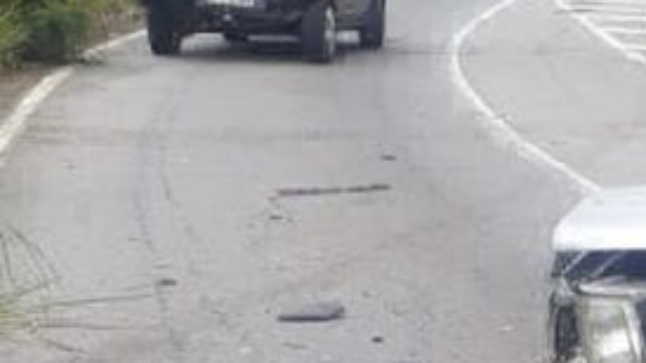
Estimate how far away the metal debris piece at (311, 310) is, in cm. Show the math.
Edges: (277, 313), (345, 311)
True size ≈ 28.7 cm
Size in pixels = √((345 − 277)² + (313 − 311)²) = 68 px
Focal length ≈ 2570 px
Depth = focal length × true size / size in pixels = 2570 × 28.7 / 68 = 1084.7 cm
